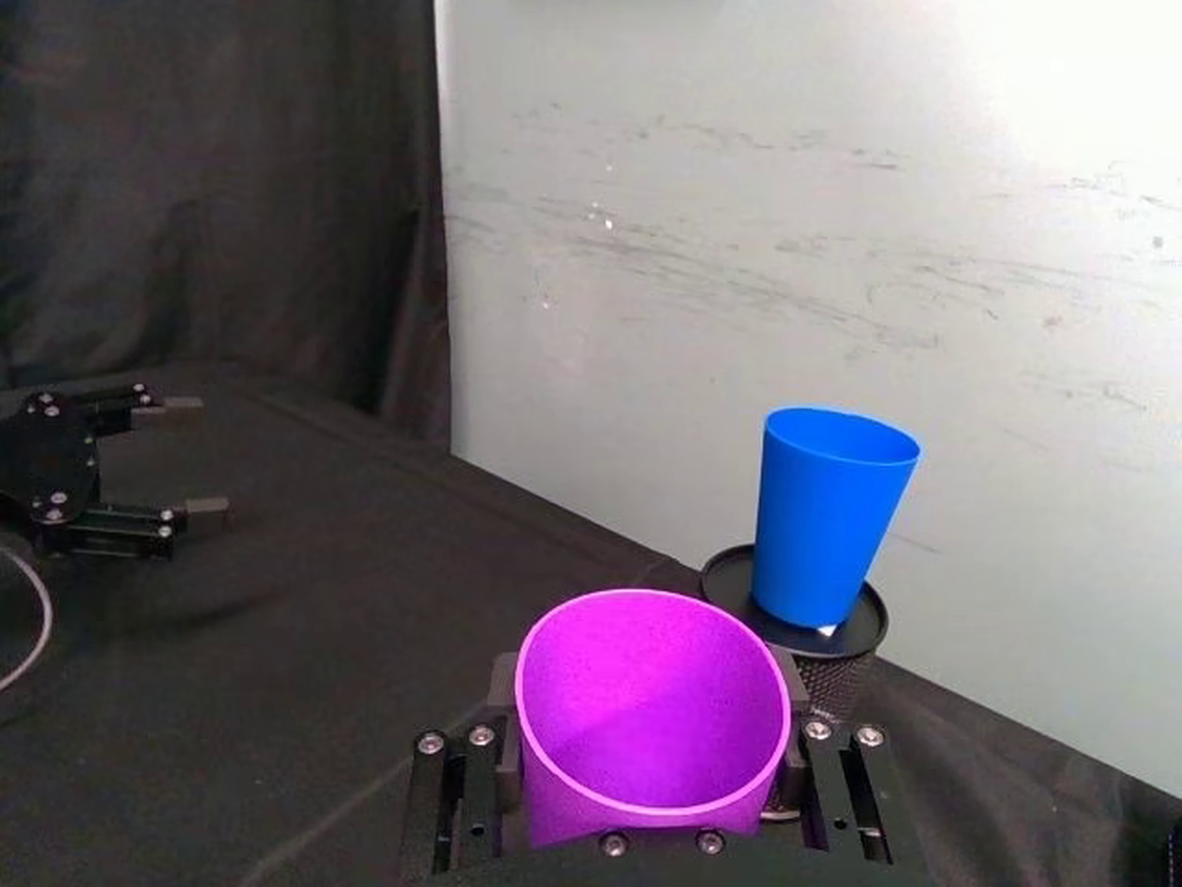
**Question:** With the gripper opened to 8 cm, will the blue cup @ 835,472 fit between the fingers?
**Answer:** yes

